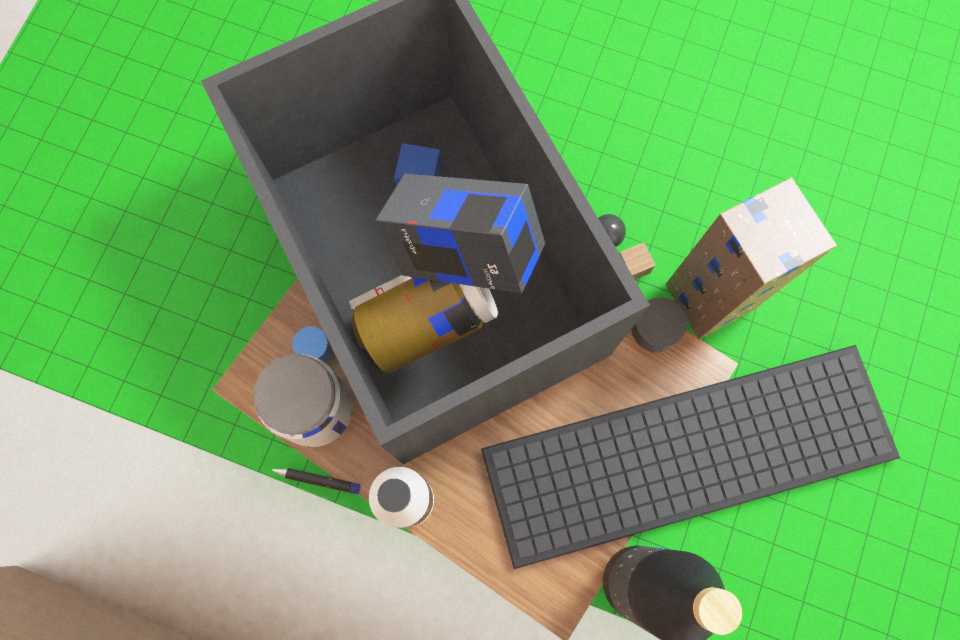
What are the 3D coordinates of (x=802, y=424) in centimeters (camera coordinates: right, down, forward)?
(34.9, 11.3, 89.3)

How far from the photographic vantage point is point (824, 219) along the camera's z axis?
0.969 metres

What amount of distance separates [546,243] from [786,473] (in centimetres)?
35.6

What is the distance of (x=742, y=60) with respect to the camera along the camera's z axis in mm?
1019

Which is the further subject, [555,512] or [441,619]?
[441,619]

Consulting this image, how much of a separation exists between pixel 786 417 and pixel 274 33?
760mm

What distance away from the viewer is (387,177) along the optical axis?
3.201 feet

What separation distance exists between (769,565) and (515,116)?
0.537m

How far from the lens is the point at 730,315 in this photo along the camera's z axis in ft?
2.773

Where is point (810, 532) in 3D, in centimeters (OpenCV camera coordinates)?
(35.4, 22.7, 88.2)

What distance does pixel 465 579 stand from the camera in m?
1.498

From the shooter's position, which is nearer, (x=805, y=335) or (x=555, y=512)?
(x=555, y=512)

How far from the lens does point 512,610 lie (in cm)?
148.6

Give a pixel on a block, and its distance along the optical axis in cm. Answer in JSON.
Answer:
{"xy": [638, 260], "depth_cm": 92.4}

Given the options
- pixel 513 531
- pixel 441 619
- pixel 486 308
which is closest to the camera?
pixel 486 308

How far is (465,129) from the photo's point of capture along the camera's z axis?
991 mm

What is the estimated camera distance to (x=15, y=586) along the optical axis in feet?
4.488

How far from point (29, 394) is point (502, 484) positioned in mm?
1131

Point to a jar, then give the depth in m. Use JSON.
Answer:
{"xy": [303, 400], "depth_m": 0.801}
